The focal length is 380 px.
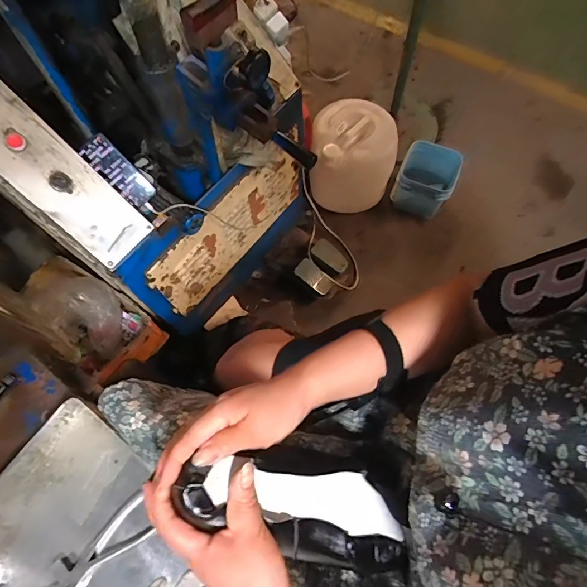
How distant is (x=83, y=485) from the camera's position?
50.8 centimetres

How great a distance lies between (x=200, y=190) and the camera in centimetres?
98.8

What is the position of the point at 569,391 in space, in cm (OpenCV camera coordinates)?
(16.2, 5.7, 22.1)

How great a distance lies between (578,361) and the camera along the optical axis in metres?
0.227

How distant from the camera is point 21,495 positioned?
1.670 feet

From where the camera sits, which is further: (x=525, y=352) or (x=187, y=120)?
(x=187, y=120)

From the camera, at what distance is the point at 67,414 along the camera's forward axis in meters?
0.541

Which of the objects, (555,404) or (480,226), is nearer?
(555,404)

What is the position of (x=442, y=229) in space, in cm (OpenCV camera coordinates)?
(62.0, -26.9, 157.2)

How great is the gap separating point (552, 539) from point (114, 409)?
49.1 centimetres

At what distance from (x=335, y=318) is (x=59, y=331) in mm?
863

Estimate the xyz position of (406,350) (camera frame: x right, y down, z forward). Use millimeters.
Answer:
(117, 59, 392)

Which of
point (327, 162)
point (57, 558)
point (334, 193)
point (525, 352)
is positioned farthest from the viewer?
point (334, 193)

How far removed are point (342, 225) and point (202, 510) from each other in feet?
4.445

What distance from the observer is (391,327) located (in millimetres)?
398

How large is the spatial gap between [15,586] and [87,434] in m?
0.183

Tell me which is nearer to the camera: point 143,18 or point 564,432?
point 564,432

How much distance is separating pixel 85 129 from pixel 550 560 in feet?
3.035

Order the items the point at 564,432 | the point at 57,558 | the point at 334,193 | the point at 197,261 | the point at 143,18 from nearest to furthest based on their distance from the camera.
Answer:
the point at 564,432
the point at 57,558
the point at 143,18
the point at 197,261
the point at 334,193

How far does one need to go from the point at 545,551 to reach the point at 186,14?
2.043 feet

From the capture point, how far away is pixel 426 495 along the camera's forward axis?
30.8cm

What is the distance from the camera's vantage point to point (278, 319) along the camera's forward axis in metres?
1.183

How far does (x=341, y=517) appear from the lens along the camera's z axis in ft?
1.321
